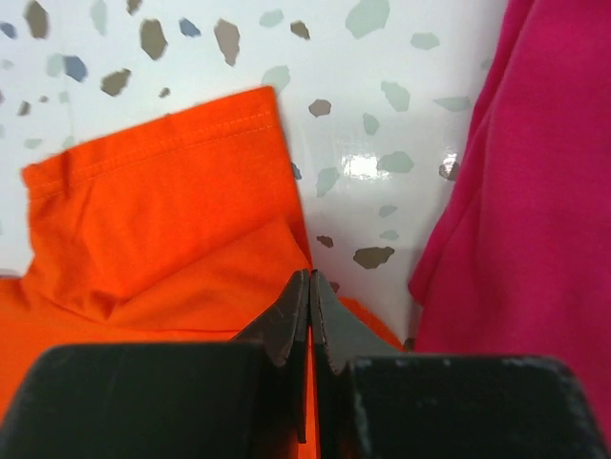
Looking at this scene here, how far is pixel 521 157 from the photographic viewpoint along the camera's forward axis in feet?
0.401

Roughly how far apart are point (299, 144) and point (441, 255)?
0.268 feet

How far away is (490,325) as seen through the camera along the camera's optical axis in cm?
14.0

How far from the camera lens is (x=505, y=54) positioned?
0.426 feet

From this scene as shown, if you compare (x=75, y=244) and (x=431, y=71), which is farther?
(x=75, y=244)

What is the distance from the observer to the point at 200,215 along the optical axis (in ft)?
0.639

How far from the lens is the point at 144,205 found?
20.1 cm

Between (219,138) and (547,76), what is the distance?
0.452ft

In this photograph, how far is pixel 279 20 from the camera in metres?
0.169

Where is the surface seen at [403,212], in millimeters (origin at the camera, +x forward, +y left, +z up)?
(173, -41, 10)

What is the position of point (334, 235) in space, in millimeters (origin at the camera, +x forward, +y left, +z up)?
(182, -10, 0)

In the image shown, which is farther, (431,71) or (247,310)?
(247,310)

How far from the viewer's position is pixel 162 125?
190 mm

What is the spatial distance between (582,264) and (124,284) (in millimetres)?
216

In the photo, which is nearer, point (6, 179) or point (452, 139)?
point (452, 139)

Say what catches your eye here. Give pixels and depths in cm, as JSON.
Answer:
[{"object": "pink tee", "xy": [520, 191], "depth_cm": 12.5}, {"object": "orange tee", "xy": [172, 220], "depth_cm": 19.9}]

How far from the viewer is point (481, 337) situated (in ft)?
0.466

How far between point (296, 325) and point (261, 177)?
10.7 centimetres
